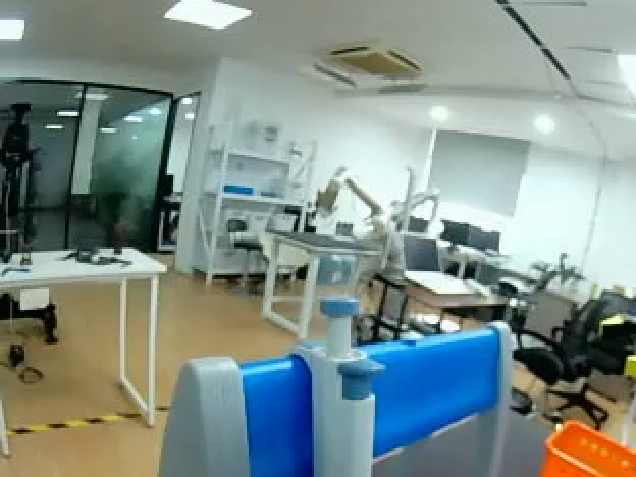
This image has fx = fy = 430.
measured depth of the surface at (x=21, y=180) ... 240.2 centimetres
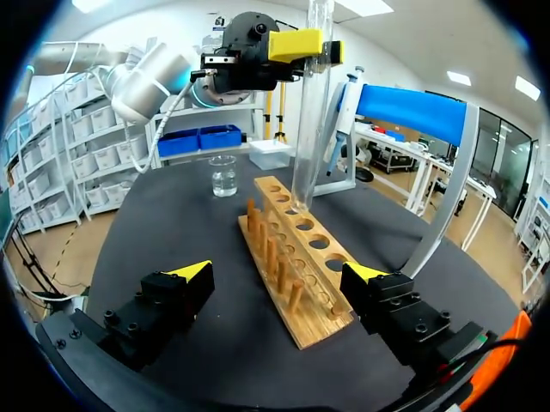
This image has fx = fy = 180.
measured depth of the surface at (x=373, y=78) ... 260.6 centimetres
